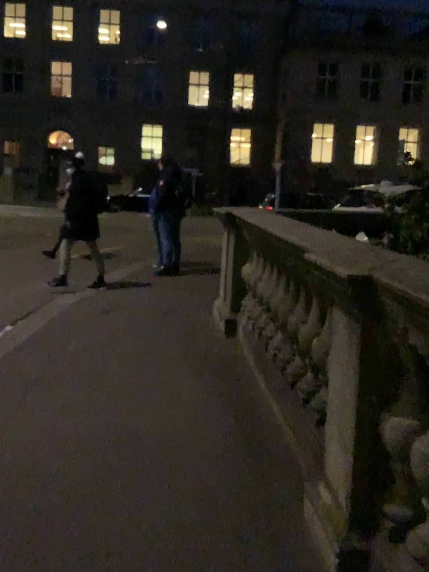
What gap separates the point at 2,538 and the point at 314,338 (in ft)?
5.56

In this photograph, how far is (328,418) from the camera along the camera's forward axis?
2214mm

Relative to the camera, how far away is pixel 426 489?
1.75m

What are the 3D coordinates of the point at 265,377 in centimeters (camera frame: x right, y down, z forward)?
(33, 59, 395)

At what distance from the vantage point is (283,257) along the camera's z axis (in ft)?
12.0

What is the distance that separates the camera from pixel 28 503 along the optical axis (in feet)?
8.20

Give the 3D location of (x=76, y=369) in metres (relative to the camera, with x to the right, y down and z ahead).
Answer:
(-0.94, 0.57, 4.20)

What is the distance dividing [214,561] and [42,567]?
0.59 meters

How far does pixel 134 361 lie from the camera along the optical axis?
443 cm

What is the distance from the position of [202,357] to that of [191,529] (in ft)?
7.38

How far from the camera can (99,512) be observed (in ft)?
8.05

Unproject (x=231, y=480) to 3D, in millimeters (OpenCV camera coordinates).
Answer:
(74, 859, 2753)

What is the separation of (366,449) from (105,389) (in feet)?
6.90

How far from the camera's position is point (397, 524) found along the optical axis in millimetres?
1968

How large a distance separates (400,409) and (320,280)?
0.70 m

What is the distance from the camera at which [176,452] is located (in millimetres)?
3001

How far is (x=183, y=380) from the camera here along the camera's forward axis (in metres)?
4.05
